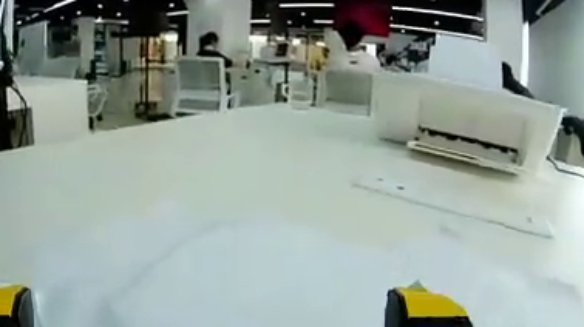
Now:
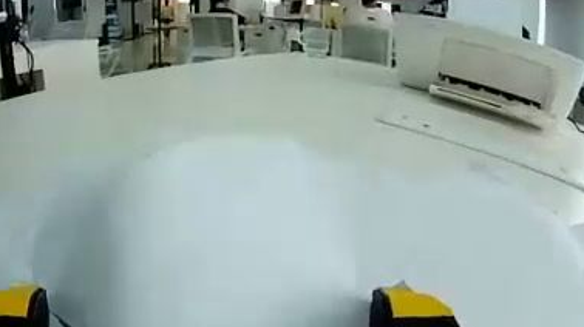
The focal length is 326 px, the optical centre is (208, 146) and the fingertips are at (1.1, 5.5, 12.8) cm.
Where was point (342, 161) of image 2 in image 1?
[318, 233]
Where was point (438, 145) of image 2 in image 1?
[410, 209]
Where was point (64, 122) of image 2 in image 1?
[56, 179]
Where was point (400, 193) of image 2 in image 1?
[368, 263]
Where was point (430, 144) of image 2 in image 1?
[403, 208]
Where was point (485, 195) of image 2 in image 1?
[452, 259]
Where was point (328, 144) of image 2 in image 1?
[305, 215]
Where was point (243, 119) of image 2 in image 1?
[229, 188]
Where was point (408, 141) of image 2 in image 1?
[382, 206]
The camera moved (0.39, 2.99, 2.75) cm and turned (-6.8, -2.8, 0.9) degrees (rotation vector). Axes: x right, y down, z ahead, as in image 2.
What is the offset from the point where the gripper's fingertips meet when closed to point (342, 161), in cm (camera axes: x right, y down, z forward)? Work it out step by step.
Match in image 1: (318, 233)
Lens distortion: too large to triangulate
Depth ~ 23.4 cm
Right of the camera ~ 10.2 cm
Down from the camera ~ 1.1 cm
Offset = (right, down, depth) - fingertips = (10.2, 1.1, 23.4) - (1.1, 5.5, 12.8) = (9.1, -4.4, 10.6) cm
Is that point where the fingertips would close? no
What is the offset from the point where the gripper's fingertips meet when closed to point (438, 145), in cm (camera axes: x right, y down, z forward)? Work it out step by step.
Match in image 1: (410, 209)
Lens distortion: too large to triangulate
Depth ~ 26.6 cm
Right of the camera ~ 22.9 cm
Down from the camera ~ -0.1 cm
Offset = (right, down, depth) - fingertips = (22.9, -0.1, 26.6) - (1.1, 5.5, 12.8) = (21.8, -5.6, 13.8) cm
Is that point where the fingertips would close? no
